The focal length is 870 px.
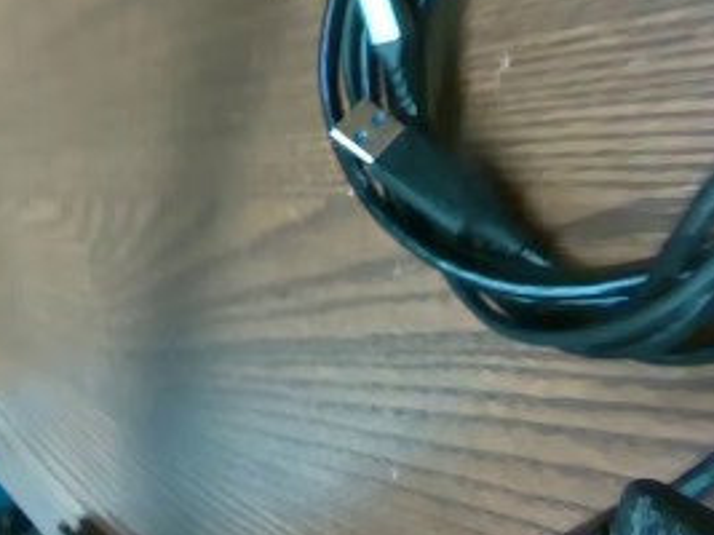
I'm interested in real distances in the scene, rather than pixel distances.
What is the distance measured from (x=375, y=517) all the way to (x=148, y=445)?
0.180 m

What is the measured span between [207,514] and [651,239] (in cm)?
25.7

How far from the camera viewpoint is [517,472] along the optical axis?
8.77 inches

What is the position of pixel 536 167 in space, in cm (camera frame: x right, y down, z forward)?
(3.8, -2.2, 19.8)

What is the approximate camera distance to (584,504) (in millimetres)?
208

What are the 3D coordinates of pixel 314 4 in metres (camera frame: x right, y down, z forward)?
(-0.013, -0.076, 0.248)

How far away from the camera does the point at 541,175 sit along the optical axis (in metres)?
0.197

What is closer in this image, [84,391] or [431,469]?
[431,469]

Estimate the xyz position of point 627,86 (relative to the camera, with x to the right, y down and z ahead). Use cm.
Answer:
(5.1, -3.5, 17.7)

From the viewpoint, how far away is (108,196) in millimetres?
404

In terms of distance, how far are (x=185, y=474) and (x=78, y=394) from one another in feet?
0.454

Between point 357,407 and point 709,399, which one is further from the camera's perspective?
point 357,407

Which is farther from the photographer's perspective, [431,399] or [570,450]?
[431,399]

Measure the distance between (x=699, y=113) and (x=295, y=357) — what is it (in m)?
0.161

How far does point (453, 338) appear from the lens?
0.757 ft

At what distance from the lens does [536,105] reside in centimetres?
19.5

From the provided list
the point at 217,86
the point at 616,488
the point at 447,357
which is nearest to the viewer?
the point at 616,488

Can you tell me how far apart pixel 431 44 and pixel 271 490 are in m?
0.182

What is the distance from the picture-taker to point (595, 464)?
20.3 cm

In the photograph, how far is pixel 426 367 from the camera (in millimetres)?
241

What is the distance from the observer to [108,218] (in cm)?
40.9

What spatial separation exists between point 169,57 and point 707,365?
8.83 inches

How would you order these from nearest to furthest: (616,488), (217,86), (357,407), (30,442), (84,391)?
(616,488)
(357,407)
(217,86)
(84,391)
(30,442)
